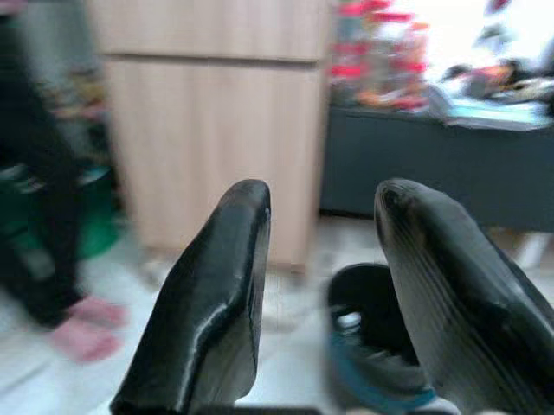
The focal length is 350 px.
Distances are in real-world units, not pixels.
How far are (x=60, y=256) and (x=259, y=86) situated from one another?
647mm

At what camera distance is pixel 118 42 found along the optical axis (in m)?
0.840

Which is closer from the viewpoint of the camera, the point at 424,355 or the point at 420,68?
the point at 424,355

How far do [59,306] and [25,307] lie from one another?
0.069 m

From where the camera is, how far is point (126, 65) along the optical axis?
0.860 m

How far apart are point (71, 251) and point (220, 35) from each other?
0.641 metres

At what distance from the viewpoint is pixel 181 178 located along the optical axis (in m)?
0.984

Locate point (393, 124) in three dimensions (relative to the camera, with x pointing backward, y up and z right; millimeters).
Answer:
(-961, 215, 321)

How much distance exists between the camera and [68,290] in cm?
89.9

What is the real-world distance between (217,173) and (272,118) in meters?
0.217

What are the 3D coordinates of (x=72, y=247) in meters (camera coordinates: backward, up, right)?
(-0.885, -0.114, -0.514)

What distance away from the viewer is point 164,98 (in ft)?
2.892

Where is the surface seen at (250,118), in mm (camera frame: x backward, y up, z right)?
(-871, 209, -63)

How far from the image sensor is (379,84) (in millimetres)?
1028

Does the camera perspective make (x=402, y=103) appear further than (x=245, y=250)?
Yes

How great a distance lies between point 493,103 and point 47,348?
51.18 inches

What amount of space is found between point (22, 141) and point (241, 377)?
0.961 metres

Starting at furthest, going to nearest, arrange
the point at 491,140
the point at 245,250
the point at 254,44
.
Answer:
1. the point at 491,140
2. the point at 254,44
3. the point at 245,250

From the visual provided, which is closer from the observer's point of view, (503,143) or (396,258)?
(396,258)

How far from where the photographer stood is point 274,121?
2.840 ft

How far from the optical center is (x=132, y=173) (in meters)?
1.001

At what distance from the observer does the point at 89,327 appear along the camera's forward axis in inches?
35.61

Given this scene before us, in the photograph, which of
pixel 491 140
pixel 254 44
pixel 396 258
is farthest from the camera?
pixel 491 140
